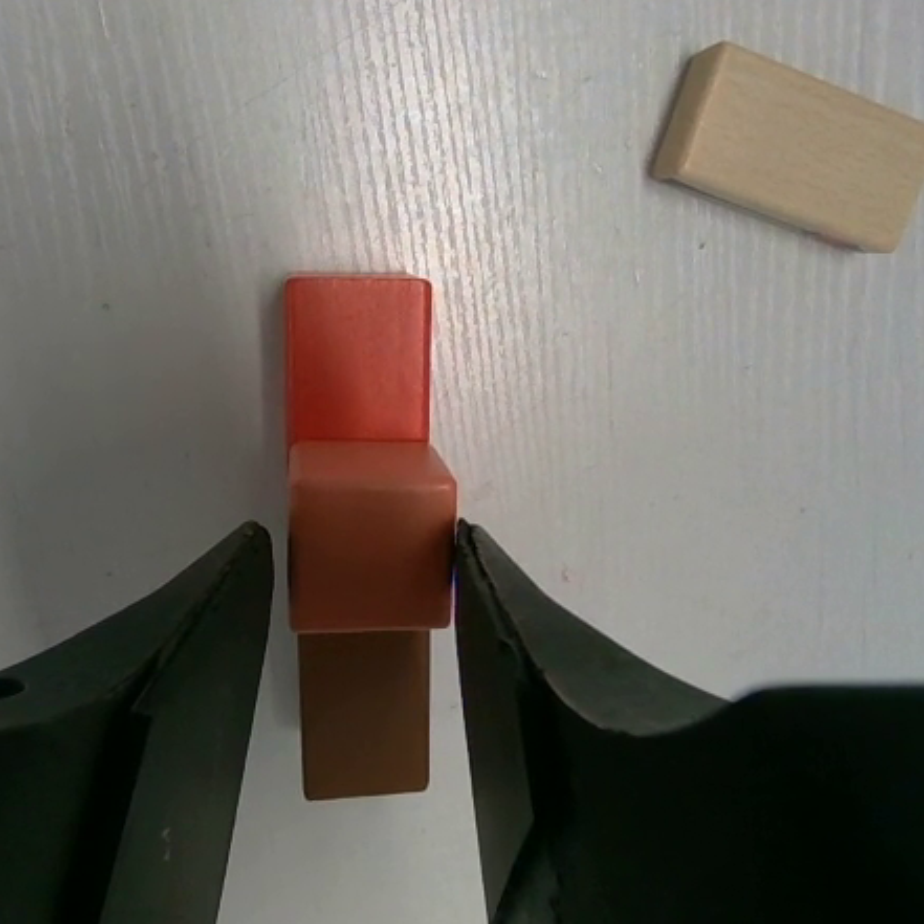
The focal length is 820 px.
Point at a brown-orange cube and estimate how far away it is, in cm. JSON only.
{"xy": [369, 501], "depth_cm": 14.2}
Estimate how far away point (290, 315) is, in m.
0.164
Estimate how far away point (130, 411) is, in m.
0.193
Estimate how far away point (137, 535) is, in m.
0.200
